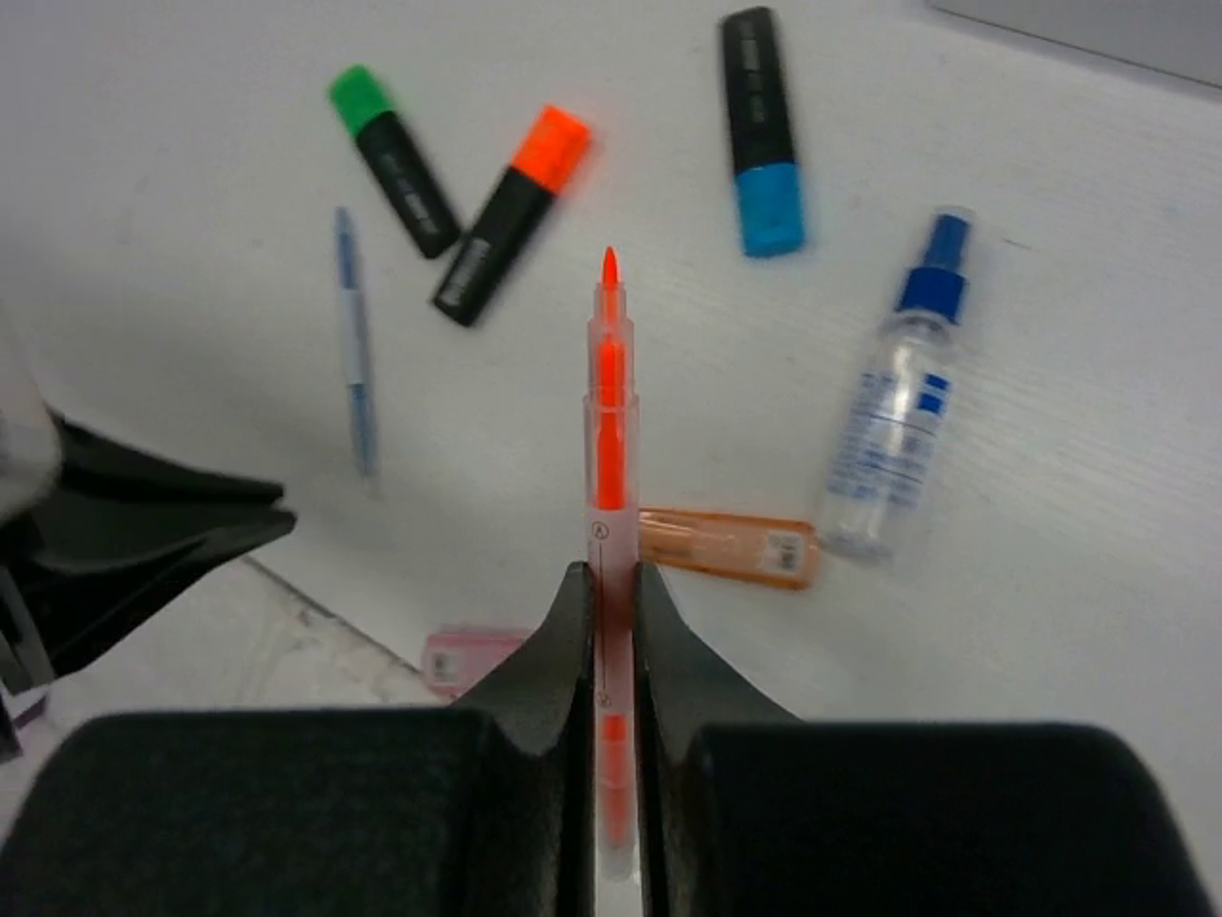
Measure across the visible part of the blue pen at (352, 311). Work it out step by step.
Actual size ≈ 13.8 cm
Endpoints: (344, 208), (366, 479)
Size in pixels = √((366 − 344)² + (479 − 208)²) = 272 px
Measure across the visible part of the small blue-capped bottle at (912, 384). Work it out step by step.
Actual size ≈ 3.0 cm
Endpoints: (866, 370), (948, 396)
Size in pixels = √((948 − 866)² + (396 − 370)²) = 86 px
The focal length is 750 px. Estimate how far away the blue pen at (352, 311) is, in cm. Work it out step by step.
Depth = focal length × actual size ÷ size in pixels = 750 × 13.8 ÷ 272 = 38.1 cm
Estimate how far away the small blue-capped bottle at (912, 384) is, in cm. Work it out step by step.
Depth = focal length × actual size ÷ size in pixels = 750 × 3.0 ÷ 86 = 26.2 cm
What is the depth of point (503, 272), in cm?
34.1
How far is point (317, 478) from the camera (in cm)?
37.1
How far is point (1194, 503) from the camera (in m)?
0.26
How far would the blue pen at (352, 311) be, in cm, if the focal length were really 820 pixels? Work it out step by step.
Depth = focal length × actual size ÷ size in pixels = 820 × 13.8 ÷ 272 = 41.6 cm
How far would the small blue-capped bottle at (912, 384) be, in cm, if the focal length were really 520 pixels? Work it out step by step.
Depth = focal length × actual size ÷ size in pixels = 520 × 3.0 ÷ 86 = 18.1 cm
